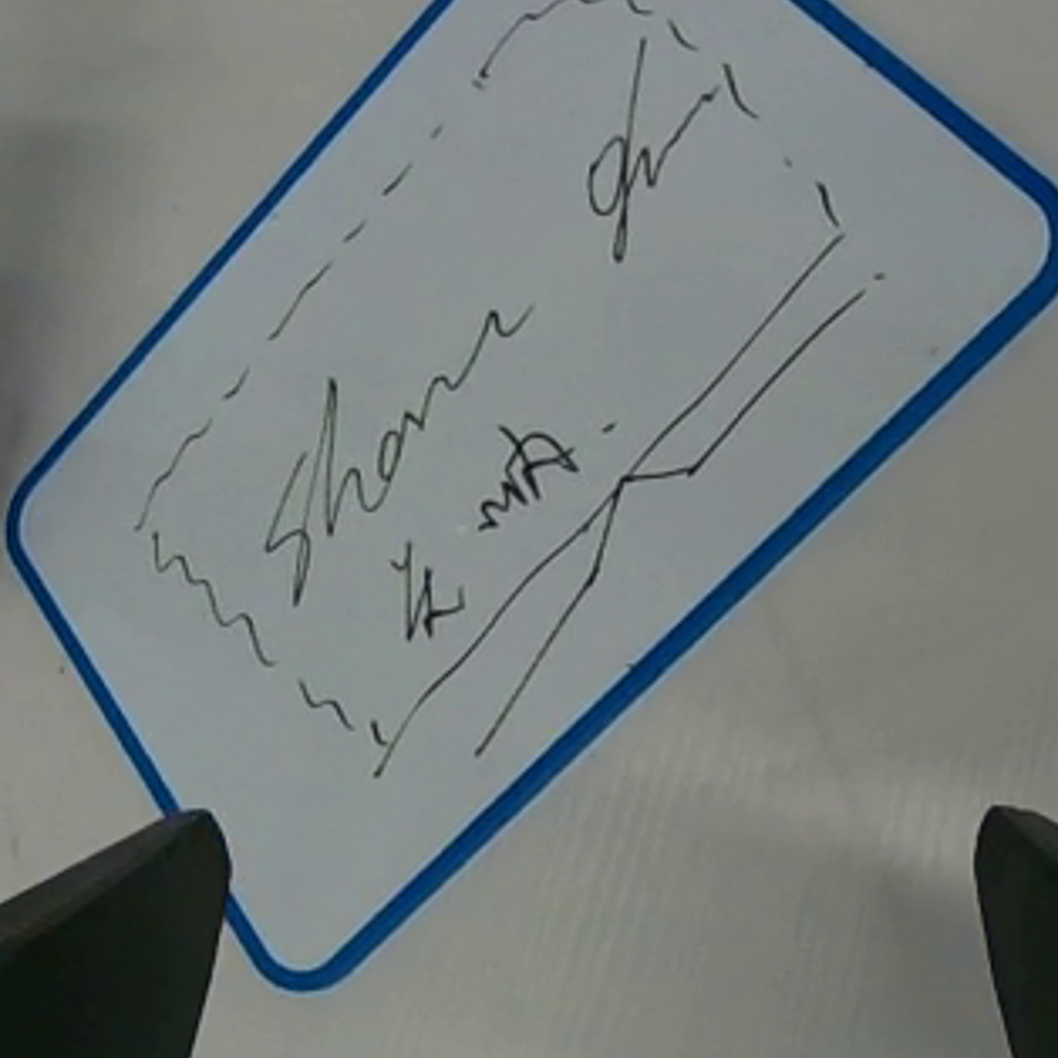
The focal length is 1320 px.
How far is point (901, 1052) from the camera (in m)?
0.304
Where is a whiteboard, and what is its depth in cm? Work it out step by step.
Position in the image: (628, 267)
Edges: (132, 753), (858, 27)
Span in the image = √((858 - 132)² + (753 - 27)²) = 1027 px
Actual span ≈ 29.7 cm
Depth = focal length · actual span / span in the image = 1320 · 29.7 / 1027 = 38.2 cm
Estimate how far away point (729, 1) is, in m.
0.360
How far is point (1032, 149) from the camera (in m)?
0.321
